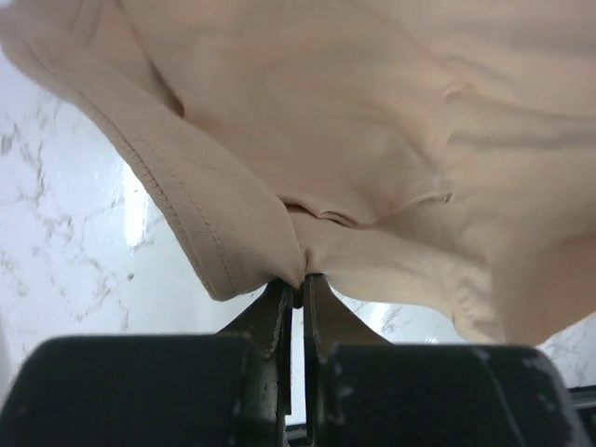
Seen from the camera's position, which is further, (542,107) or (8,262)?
(542,107)

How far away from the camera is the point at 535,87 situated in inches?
10.20

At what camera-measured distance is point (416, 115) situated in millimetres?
249

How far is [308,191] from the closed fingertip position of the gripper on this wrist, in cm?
10.2

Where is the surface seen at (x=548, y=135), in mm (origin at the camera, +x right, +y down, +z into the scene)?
(194, -71, 286)

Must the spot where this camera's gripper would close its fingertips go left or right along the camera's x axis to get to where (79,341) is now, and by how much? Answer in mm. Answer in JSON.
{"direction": "left", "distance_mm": 20}

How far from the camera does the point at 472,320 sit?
32.5 centimetres

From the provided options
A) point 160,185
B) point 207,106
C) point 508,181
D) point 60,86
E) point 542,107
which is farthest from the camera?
point 508,181

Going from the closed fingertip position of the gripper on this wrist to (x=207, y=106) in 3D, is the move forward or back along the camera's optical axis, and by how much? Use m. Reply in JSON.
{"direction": "forward", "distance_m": 0.059}

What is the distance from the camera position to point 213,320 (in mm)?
293

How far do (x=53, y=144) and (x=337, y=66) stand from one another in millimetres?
173

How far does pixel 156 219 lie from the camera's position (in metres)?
0.243

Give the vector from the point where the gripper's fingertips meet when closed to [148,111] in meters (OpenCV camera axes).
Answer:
(-0.073, -0.073, 0.025)

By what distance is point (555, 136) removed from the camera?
11.37 inches

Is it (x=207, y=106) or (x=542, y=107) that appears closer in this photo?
(x=207, y=106)

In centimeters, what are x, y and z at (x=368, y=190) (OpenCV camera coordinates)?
(4.6, -2.5, 26.1)

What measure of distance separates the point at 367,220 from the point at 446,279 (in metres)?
0.090

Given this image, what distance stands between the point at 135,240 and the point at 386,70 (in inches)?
7.84

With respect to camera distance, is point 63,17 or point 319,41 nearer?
point 63,17

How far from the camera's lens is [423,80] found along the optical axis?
23.8cm

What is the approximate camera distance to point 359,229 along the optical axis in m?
0.258

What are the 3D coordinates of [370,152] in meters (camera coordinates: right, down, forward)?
(0.046, -0.050, 0.252)

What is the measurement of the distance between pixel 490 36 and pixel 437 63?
38mm

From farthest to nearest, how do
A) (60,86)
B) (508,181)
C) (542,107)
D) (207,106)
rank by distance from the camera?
(508,181)
(542,107)
(207,106)
(60,86)

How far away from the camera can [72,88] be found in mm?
169

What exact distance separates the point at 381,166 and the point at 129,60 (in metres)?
0.168

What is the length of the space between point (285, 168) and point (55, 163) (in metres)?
0.136
